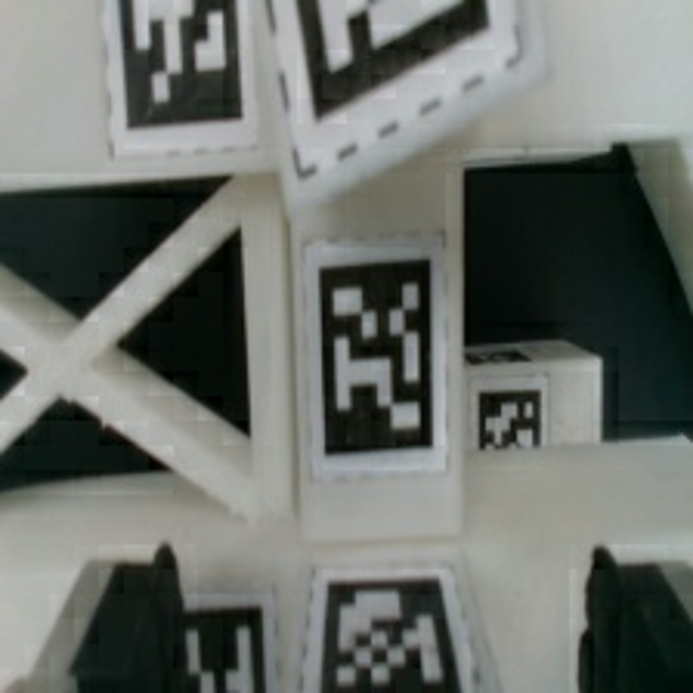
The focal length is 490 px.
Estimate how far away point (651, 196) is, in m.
0.178
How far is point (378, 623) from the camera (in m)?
0.072
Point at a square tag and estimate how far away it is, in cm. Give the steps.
Position in the image: (372, 307)
Opposite edges: (310, 358), (443, 353)
Apparent span = sqrt((443 - 310)^2 + (358 - 353)^2) = 133 px
Physical span: about 2.4 cm
Distance from the camera = focal length * physical span / apparent span = 490 * 2.4 / 133 = 8.8 cm
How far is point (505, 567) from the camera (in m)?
0.090
